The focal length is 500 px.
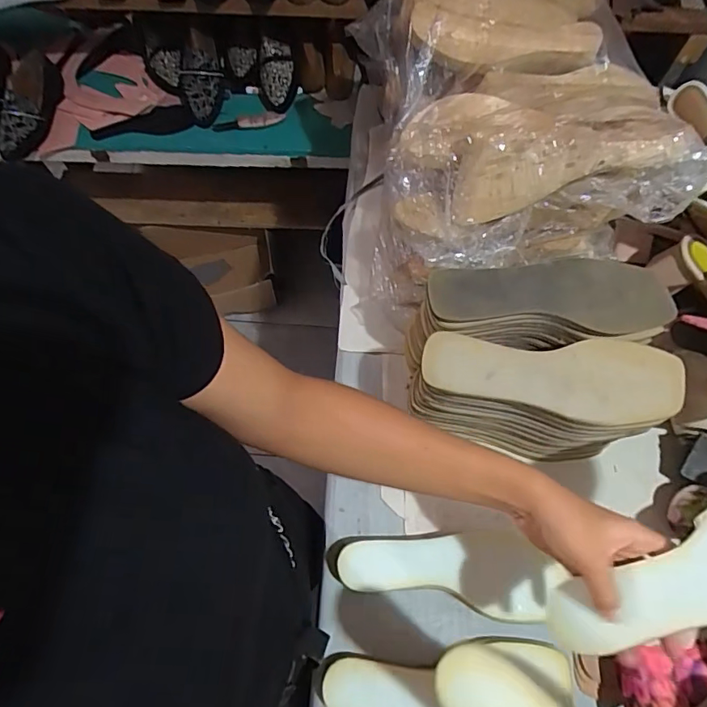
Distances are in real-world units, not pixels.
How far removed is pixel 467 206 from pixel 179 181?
121.2cm

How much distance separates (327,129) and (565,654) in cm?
98.2

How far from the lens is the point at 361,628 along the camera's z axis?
0.536 metres

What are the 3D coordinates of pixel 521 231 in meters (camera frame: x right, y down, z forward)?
(0.180, -0.130, 0.532)

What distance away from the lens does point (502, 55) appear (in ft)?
1.785

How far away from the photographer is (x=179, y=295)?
0.870 feet

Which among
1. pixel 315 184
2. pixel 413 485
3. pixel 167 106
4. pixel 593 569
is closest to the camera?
pixel 593 569

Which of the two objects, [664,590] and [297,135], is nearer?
[664,590]

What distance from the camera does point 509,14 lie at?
0.544 metres

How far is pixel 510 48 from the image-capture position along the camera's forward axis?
543 mm

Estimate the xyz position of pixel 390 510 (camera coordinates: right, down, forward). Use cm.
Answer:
(4.3, 18.1, 57.6)

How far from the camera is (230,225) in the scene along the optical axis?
148.1 centimetres

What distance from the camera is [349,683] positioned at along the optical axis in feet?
1.607

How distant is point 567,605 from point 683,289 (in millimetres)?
435

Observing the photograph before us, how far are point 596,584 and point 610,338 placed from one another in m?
0.247

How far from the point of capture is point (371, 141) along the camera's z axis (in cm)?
82.4

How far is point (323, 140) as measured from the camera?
1.033 metres

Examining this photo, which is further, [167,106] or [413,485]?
[167,106]

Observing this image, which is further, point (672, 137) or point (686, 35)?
point (686, 35)

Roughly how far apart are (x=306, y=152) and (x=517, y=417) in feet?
2.469

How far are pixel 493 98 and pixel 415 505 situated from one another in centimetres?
46.0

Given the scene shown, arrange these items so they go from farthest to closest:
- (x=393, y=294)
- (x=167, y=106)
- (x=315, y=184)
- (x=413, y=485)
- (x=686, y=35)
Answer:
(x=315, y=184) > (x=167, y=106) > (x=686, y=35) > (x=393, y=294) > (x=413, y=485)

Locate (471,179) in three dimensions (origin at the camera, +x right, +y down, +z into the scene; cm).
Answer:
(11.8, -17.5, 50.0)
